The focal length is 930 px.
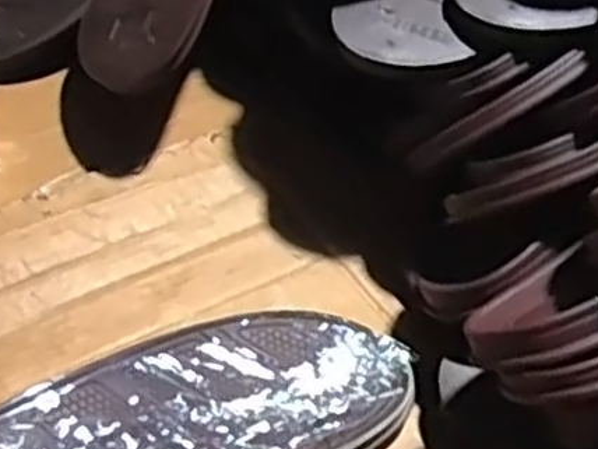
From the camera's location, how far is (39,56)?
64.9 cm

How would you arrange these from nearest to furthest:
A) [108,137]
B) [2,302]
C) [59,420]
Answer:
[59,420] < [2,302] < [108,137]

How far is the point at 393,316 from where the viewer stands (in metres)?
0.575

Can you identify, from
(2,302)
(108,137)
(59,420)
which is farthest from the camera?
(108,137)

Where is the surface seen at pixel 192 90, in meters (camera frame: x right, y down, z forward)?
(-0.078, -0.098, 0.671)

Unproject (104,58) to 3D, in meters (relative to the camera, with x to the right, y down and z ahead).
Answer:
(-0.124, -0.106, 0.578)

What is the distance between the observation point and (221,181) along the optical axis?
0.612m

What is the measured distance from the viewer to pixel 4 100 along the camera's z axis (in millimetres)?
636

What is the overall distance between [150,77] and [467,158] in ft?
0.626

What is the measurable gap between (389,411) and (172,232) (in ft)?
0.574

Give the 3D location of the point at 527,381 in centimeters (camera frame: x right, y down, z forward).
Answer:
(9.3, 6.5, 40.9)

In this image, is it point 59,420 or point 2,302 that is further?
point 2,302

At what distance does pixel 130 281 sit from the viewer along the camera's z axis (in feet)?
1.808

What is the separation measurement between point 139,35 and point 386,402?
26.5 centimetres

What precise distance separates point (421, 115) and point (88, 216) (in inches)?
8.17

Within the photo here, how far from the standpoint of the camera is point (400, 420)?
0.506 meters

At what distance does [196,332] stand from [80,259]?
0.087 meters

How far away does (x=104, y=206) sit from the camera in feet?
1.879

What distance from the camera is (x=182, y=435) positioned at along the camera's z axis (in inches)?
17.94

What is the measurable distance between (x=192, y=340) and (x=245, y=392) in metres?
0.043

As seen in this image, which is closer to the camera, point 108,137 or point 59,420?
point 59,420

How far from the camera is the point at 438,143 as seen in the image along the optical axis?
0.541m
